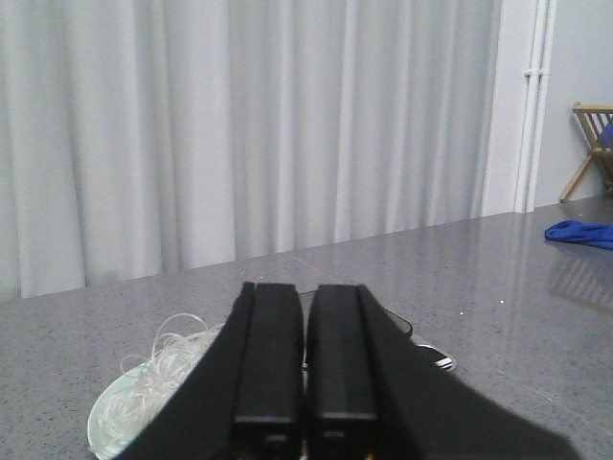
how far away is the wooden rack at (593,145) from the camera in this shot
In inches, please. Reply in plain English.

The distance between the lens and the wooden rack at (593,145) is 53.1 inches.

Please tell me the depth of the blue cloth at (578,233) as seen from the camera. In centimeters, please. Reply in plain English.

Looking through the camera, the blue cloth at (578,233) is about 97.6 centimeters away.

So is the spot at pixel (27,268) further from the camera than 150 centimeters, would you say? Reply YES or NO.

NO.

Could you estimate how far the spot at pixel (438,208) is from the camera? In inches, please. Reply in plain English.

Along the camera's viewing axis, the spot at pixel (438,208) is 43.0 inches out.

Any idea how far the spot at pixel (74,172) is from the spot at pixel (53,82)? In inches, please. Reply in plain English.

As the crow flies, the spot at pixel (74,172) to the spot at pixel (53,82) is 5.0 inches.

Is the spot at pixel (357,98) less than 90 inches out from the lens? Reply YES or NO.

YES.

